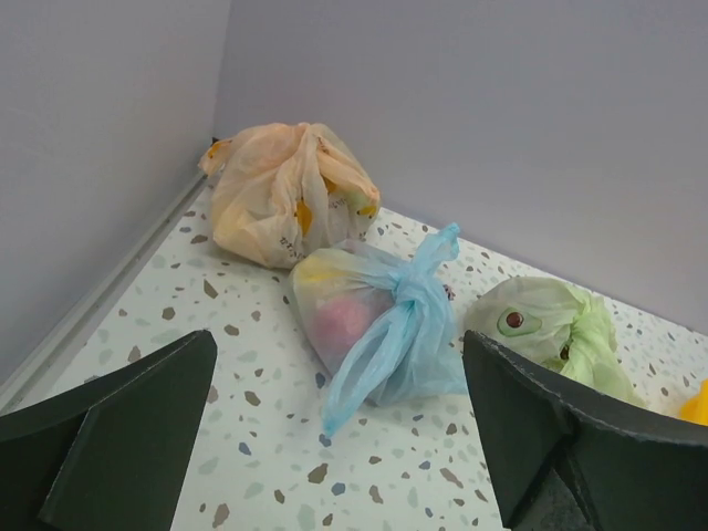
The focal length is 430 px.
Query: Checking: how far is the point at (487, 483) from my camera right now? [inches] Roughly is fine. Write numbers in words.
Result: twenty inches
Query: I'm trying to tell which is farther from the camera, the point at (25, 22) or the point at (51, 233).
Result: the point at (51, 233)
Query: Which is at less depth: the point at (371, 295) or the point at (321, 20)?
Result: the point at (371, 295)
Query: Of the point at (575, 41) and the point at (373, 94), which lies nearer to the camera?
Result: the point at (575, 41)
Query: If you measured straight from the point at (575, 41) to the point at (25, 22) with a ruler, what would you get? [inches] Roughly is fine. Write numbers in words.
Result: twenty-five inches
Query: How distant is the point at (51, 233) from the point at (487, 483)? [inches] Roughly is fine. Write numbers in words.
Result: twenty-two inches
